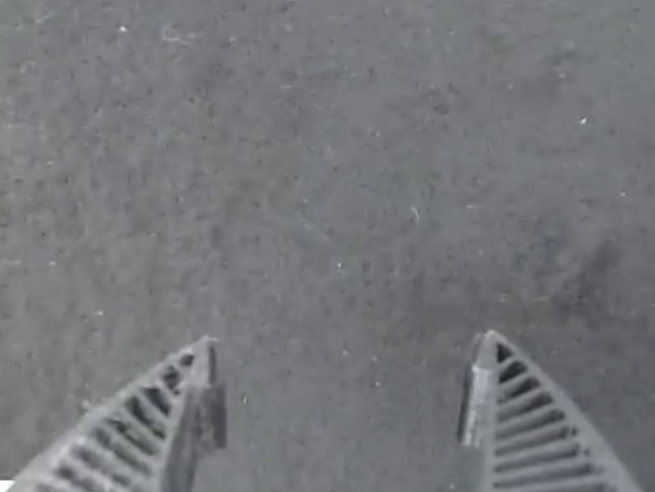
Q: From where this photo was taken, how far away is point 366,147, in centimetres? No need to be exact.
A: 19 centimetres, roughly.
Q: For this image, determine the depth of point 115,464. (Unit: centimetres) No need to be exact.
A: Estimated at 10 centimetres.
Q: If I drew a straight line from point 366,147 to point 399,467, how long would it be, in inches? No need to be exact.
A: They're about 3 inches apart.
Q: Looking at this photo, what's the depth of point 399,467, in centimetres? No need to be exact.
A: 17 centimetres, roughly.
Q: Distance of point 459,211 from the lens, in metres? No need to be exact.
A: Roughly 0.18 metres.
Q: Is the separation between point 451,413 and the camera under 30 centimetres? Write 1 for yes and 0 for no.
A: 1
